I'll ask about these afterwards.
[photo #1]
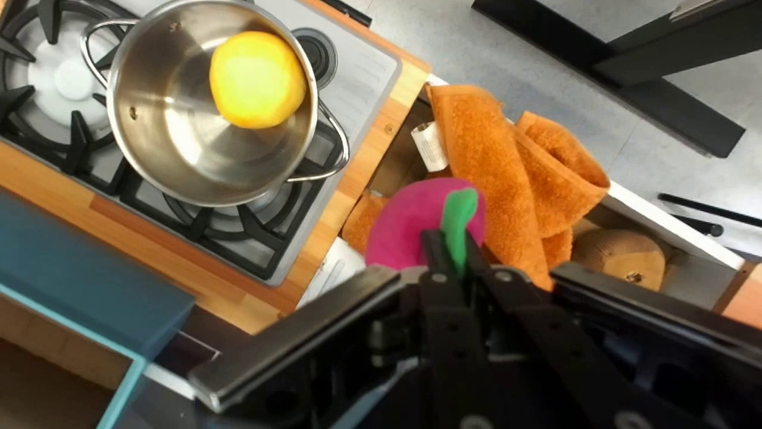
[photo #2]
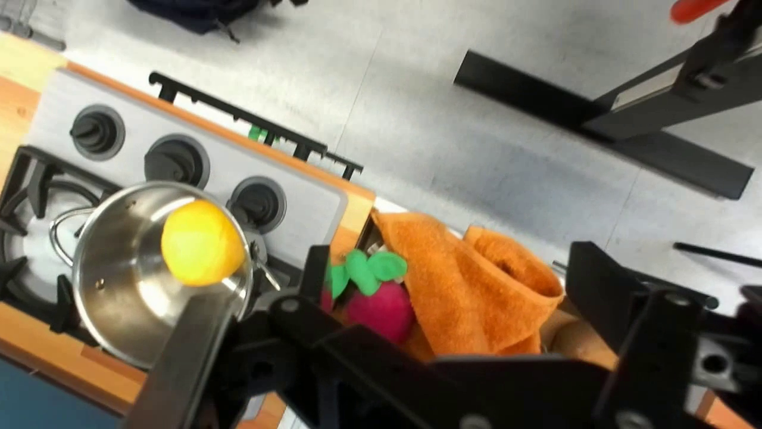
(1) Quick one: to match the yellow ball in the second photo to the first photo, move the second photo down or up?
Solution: up
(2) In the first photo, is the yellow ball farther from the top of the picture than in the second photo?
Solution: no
